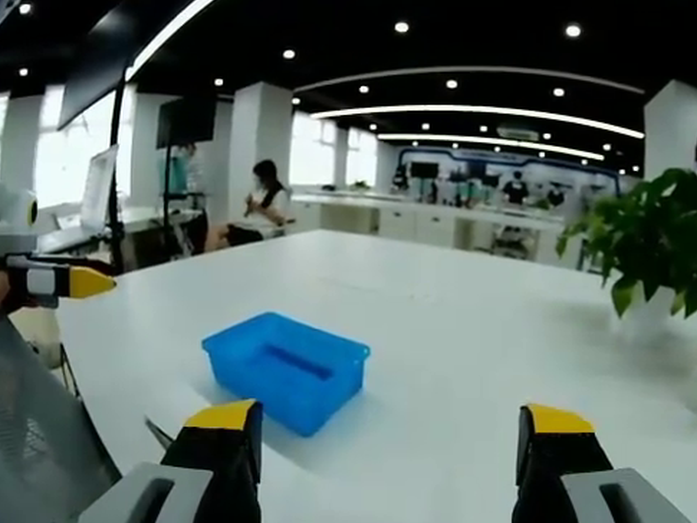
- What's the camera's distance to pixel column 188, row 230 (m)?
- It's roughly 2.246 meters from the lens.
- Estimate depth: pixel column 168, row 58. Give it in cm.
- Roughly 268.2 centimeters from the viewpoint.
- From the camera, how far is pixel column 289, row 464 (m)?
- The camera is 0.223 meters from pixel column 289, row 464.
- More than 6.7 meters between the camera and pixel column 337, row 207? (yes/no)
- No.
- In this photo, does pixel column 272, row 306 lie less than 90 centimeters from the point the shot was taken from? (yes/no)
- Yes.
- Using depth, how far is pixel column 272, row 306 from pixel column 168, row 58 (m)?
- Just about 4.021 meters.
